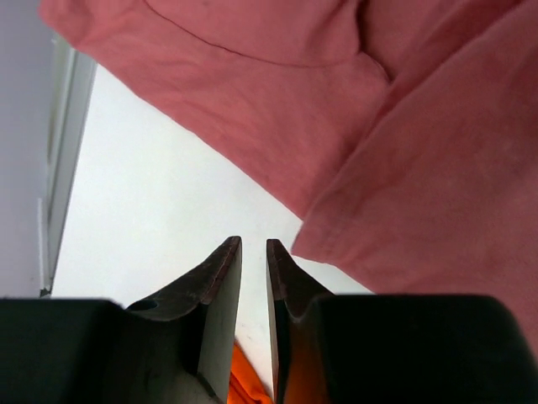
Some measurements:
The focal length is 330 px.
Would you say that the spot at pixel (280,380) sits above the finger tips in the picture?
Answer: No.
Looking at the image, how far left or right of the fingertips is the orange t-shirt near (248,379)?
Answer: My estimate is 0.010 m to the left.
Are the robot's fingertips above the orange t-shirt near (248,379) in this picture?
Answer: Yes.
